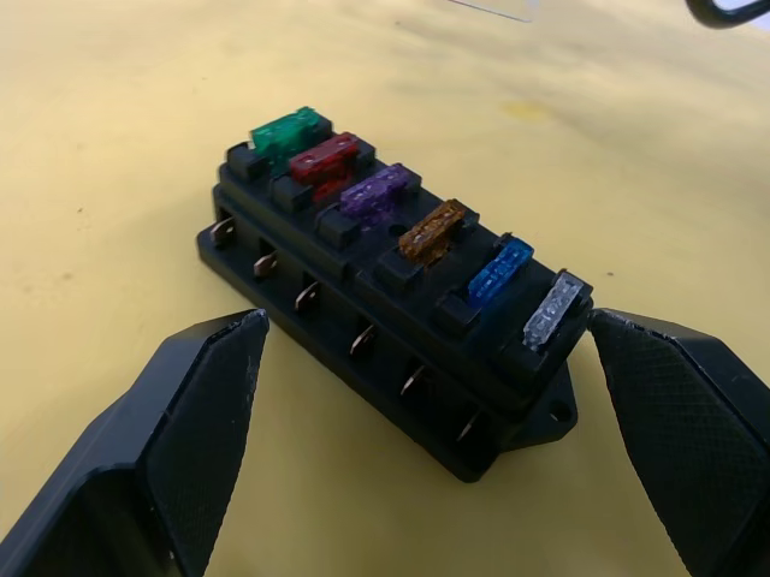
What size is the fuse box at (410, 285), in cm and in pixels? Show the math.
True span ≈ 10.7 cm
Endpoints: (241, 143), (573, 423)
Span in pixels = √((573 - 241)² + (423 - 143)²) = 434 px
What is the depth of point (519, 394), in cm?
9.0
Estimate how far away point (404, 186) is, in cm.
11.8
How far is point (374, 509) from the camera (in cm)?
10.0
